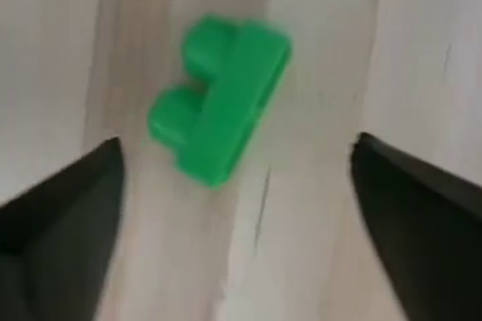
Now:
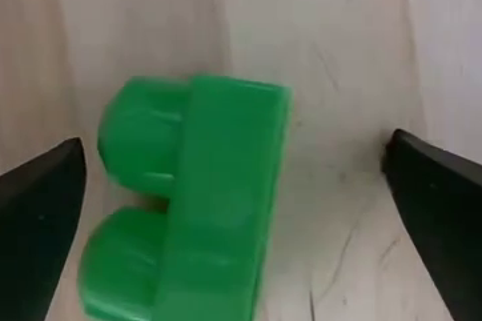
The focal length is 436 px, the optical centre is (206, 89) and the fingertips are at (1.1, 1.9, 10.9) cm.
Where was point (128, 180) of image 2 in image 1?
[194, 66]
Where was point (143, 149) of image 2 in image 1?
[208, 50]
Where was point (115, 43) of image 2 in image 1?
out of view
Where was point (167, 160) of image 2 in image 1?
[216, 60]
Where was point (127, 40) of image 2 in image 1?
out of view
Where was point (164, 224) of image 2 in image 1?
[206, 97]
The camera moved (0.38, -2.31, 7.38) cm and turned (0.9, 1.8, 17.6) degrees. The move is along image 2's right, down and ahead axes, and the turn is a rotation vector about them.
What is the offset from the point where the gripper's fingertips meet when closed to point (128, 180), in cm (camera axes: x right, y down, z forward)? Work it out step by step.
Same point in image 1: (194, 66)
Lens distortion: small
With the camera's turn undone = (194, 66) rotated by (-0.9, -1.8, -17.6) degrees = (175, 80)
Shift in y = 80 - 180 = -100 px
Pixels from centre = 80 - 89 = -9 px
Depth = (focal length · move down - pixels from centre · move ahead) / shift = (436 · (-2.31) - (-9) · 7.38) / (-100) = (-1007.16 - (-66.42)) / (-100) = -940.74 / (-100) = 9.4 cm
Right of the camera = (x - centre x) · depth / focal length = (128 - 206) · 9.4 / 436 = -1.7 cm
Down from the camera = (y - centre y) · depth / focal length = (180 - 89) · 9.4 / 436 = 2.0 cm
From the fingertips = (right, down, depth) - fingertips = (-1.7, 2.0, 9.4) - (1.1, 1.9, 10.9) = (-2.8, 0.1, -1.5) cm
Between the fingers? maybe
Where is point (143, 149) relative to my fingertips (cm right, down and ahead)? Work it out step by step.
Same point in image 1: (208, 50)
Lens distortion: small
With the camera's turn undone = (208, 50) rotated by (-0.9, -1.8, -17.6) degrees = (184, 60)
Shift in y = 60 - 149 = -89 px
Pixels from centre = 60 - 89 = -29 px
Depth = (focal length · move down - pixels from centre · move ahead) / shift = (436 · (-2.31) - (-29) · 7.38) / (-89) = (-1007.16 - (-214.02)) / (-89) = -793.14 / (-89) = 8.9 cm
Right of the camera = (x - centre x) · depth / focal length = (143 - 206) · 8.9 / 436 = -1.3 cm
Down from the camera = (y - centre y) · depth / focal length = (149 - 89) · 8.9 / 436 = 1.2 cm
From the fingertips = (right, down, depth) - fingertips = (-1.3, 1.2, 8.9) - (1.1, 1.9, 10.9) = (-2.4, -0.7, -2.0) cm
Between the fingers? maybe
